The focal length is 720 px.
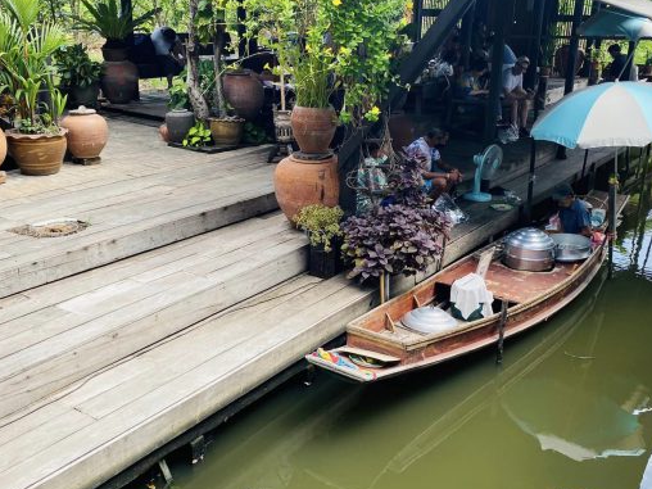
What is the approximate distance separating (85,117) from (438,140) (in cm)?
352

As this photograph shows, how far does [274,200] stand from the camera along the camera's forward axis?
6.62m

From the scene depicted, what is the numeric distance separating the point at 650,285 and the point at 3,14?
7.04 m

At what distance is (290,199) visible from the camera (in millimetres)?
5814

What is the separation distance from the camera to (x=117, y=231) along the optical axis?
5.34 metres

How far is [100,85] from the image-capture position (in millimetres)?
10635

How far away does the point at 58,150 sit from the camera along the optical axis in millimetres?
6783

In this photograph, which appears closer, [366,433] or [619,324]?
[366,433]

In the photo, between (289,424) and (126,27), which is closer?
(289,424)

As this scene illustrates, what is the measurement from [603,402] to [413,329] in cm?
155

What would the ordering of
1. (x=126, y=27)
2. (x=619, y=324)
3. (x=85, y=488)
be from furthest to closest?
(x=126, y=27) > (x=619, y=324) > (x=85, y=488)

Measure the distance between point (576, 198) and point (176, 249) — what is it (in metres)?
4.29

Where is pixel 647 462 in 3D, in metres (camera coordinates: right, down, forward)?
(2.08, 1.41, 4.67)

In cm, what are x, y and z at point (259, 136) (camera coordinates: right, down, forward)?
(-79, -129, 860)

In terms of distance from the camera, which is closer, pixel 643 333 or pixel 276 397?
pixel 276 397

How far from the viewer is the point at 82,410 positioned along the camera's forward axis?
12.3 feet

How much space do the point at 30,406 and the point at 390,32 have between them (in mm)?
3662

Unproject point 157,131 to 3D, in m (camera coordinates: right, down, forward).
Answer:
(-2.20, -1.47, 9.31)

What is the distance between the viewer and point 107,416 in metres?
3.71

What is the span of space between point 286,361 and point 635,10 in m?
4.79

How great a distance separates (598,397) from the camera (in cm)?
548

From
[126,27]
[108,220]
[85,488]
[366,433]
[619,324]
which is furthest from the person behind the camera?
[126,27]

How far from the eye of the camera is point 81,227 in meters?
5.39
